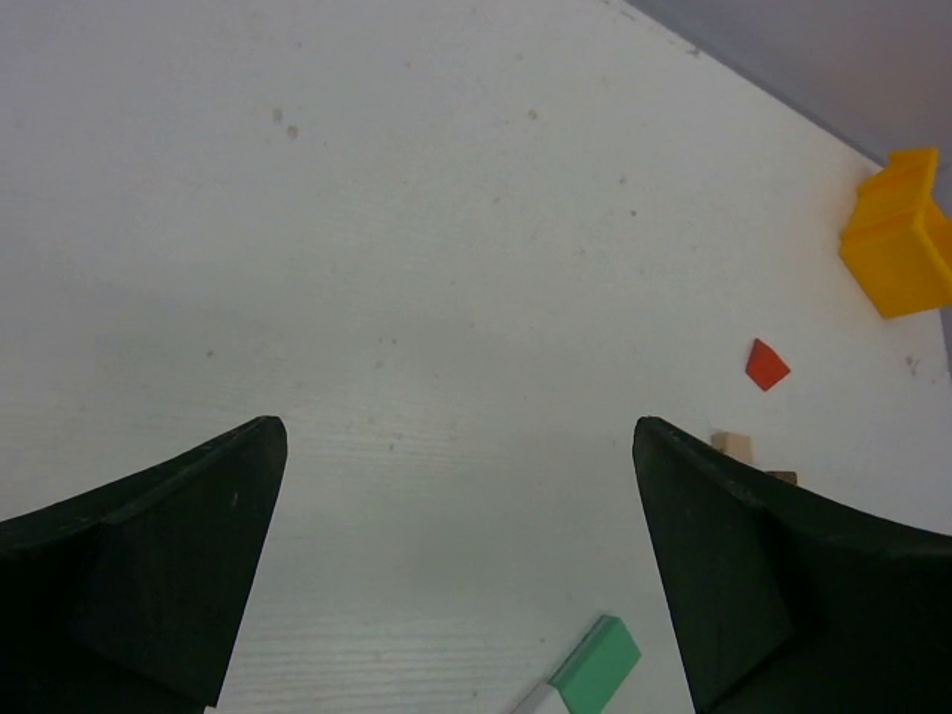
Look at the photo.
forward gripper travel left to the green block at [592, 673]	7 mm.
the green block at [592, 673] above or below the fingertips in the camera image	Below.
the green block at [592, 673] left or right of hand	Right.
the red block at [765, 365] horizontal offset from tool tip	Right by 251 mm.
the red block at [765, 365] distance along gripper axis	247 mm.
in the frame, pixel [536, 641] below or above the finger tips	Below.
